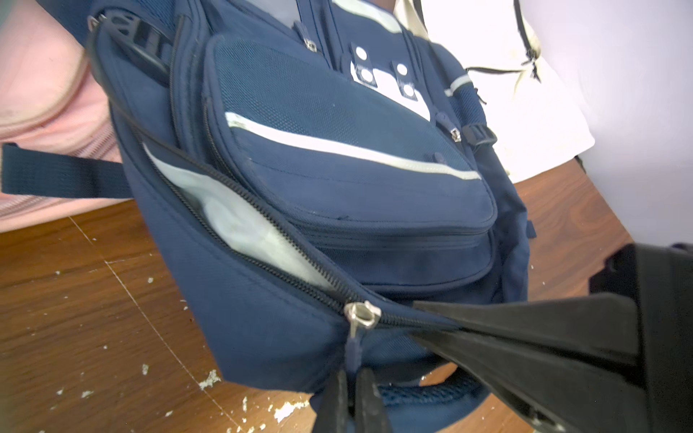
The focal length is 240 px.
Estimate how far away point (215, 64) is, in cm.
13.2
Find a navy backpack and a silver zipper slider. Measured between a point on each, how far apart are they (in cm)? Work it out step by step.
Navy backpack: at (321, 187), depth ≈ 13.3 cm
Silver zipper slider: at (362, 313), depth ≈ 9.4 cm
Difference in the image plane ≈ 5.5 cm
Depth difference = 13.3 − 9.4 = 3.9 cm
Distance = √(difference in the image plane² + depth difference²) = √(5.5² + 3.9²) = 6.7 cm
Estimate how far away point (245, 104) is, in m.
0.13
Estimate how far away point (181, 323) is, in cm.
18.4
